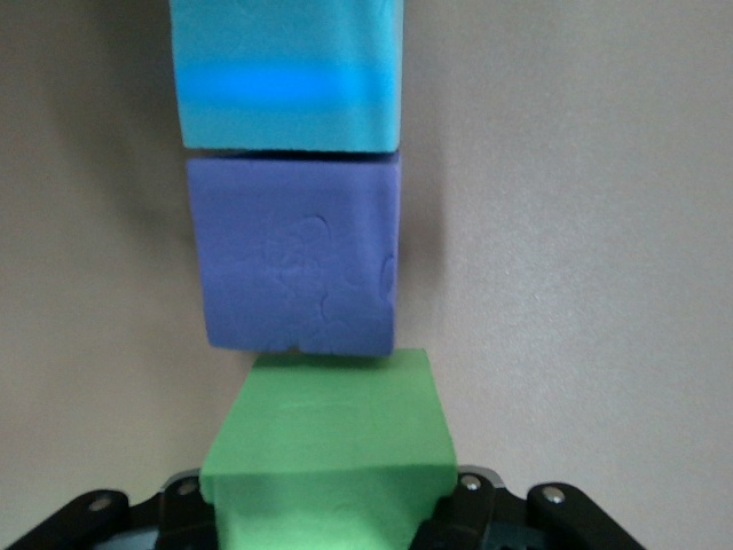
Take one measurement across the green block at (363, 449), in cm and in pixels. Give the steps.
True span ~ 6.1 cm
Edges: (210, 449), (454, 449)
Span in the image = 454 - 210 = 244 px
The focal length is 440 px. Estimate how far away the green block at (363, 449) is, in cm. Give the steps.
Distance = focal length * true span / span in the image = 440 * 6.1 / 244 = 11.0 cm
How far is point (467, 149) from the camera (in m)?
0.170
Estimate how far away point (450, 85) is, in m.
0.163
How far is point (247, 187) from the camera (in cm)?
12.3
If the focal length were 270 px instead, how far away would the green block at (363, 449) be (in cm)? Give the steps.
Distance = focal length * true span / span in the image = 270 * 6.1 / 244 = 6.8 cm
